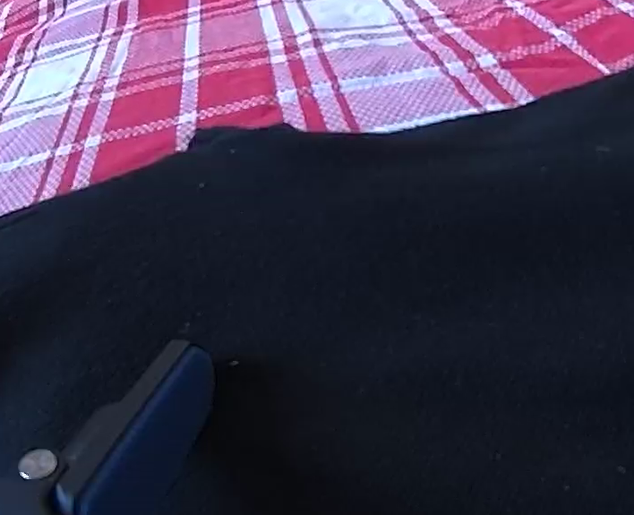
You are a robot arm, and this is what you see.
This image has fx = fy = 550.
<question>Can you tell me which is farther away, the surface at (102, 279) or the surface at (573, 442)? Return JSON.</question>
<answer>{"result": "surface at (102, 279)"}</answer>
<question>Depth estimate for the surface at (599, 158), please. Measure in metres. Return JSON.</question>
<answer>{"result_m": 0.129}</answer>
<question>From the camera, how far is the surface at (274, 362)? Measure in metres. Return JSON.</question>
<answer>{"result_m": 0.113}</answer>
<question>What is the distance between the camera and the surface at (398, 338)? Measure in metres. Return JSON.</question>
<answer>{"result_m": 0.112}</answer>
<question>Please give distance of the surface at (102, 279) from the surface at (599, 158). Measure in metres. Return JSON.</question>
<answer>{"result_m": 0.132}</answer>
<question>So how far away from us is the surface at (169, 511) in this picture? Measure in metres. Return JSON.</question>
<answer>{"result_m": 0.098}</answer>
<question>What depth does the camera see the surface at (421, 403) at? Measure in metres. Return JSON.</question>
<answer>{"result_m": 0.103}</answer>
